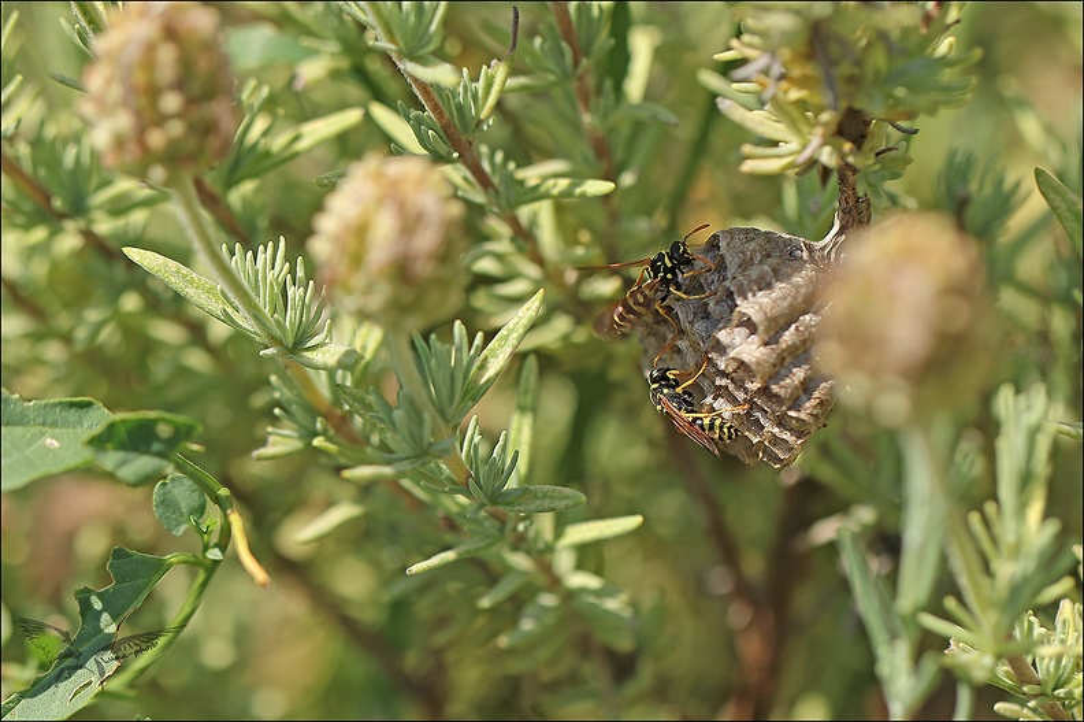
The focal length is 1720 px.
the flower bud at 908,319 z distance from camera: 148 millimeters
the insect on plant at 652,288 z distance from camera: 220 millimeters
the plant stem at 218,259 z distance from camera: 181 millimeters
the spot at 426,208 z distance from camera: 163 millimeters
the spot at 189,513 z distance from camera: 205 millimeters
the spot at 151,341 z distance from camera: 280 millimeters
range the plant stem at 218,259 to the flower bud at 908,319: 74 millimeters
